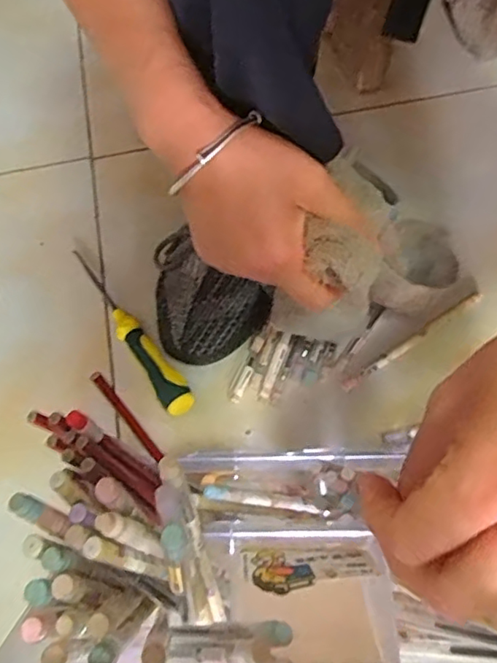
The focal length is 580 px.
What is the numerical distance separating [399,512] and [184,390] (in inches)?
11.49

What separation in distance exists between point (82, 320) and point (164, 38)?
30.6 cm

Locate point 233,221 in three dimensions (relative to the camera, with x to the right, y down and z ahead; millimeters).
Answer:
(-8, -59, 309)

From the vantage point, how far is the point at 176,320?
0.493m

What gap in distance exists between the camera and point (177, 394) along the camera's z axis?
0.476m

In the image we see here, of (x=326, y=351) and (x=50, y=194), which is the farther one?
(x=50, y=194)

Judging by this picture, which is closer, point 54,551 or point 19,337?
point 54,551

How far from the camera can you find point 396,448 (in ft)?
1.568

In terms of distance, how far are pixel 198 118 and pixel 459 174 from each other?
0.407m

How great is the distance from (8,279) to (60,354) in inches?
4.06

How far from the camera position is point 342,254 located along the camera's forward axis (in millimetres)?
301

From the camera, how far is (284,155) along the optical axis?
11.85 inches

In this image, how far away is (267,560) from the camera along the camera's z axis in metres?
0.295

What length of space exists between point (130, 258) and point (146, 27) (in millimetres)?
289

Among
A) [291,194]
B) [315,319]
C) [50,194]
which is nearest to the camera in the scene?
[291,194]

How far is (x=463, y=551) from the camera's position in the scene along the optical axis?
7.80 inches

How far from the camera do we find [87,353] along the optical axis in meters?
0.522

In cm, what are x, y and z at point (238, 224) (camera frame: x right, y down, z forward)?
(-0.6, -5.7, 30.8)

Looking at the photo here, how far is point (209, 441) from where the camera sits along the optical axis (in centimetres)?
48.8

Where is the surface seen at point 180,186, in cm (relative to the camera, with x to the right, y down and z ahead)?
(-3.7, -8.0, 31.4)

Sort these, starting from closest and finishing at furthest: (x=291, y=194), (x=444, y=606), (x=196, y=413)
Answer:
(x=444, y=606) < (x=291, y=194) < (x=196, y=413)

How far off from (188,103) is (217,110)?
15 mm

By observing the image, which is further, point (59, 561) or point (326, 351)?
point (326, 351)
